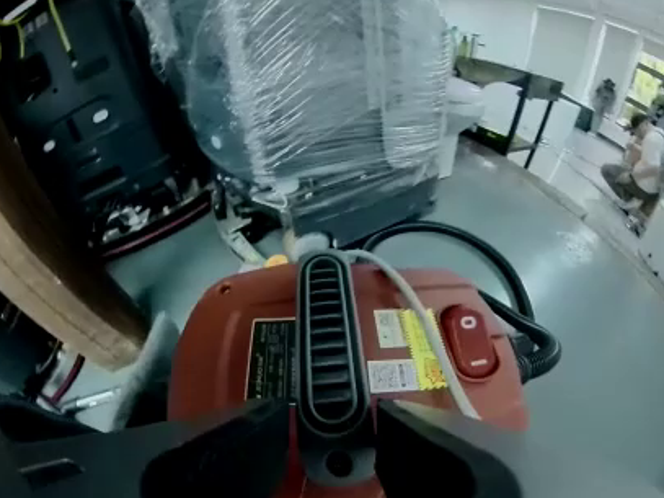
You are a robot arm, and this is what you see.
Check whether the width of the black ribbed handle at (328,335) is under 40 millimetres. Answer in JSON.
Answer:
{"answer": true}
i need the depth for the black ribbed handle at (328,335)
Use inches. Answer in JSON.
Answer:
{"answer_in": 4.6}
